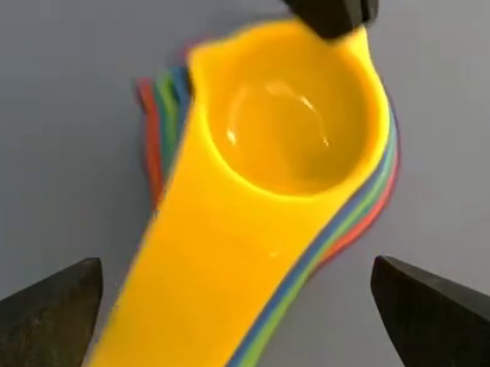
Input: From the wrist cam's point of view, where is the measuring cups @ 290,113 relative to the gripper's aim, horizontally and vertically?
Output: Right: 1 cm and up: 4 cm.
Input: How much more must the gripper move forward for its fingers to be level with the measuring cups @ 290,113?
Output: Approximately 2 cm.
